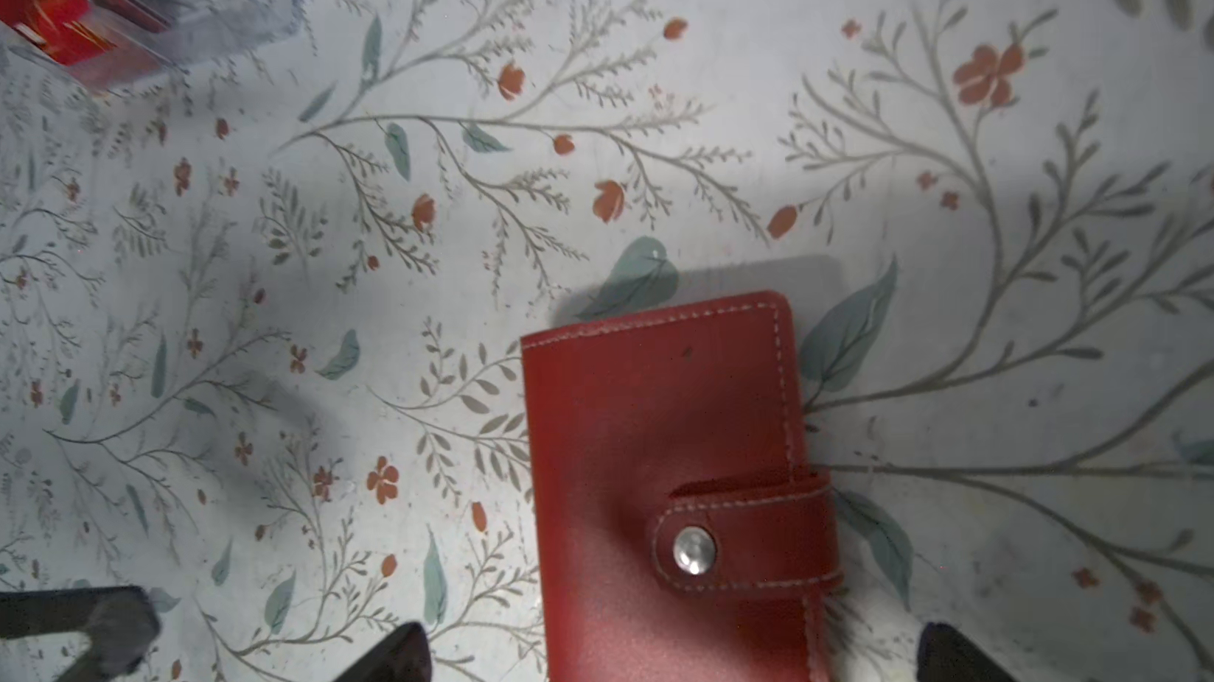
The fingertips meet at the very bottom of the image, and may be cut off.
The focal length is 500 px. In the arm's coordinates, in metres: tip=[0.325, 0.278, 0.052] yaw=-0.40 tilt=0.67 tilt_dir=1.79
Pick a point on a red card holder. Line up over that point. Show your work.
Red card holder: at (690, 672)
Where the gripper would land: (709, 611)
Gap right in the image: about -0.005 m
Gap up in the image: about -0.014 m
Image right, in the arm's axes = (cos(yaw), sin(yaw)) = (cos(-0.40), sin(-0.40)) = (0.921, -0.389)
Image up, in the arm's axes = (-sin(yaw), cos(yaw)) = (0.389, 0.921)
Move = gap right * image right + gap up * image up = -0.005 * (0.921, -0.389) + (-0.014) * (0.389, 0.921) = (-0.010, -0.011) m
New position = tip + move = (0.325, 0.278) + (-0.010, -0.011) = (0.315, 0.267) m
Distance to move = sqrt((-0.010)^2 + (-0.011)^2) = 0.015 m
Lined up already (within 0.02 m)? 0.015 < 0.02, so yes
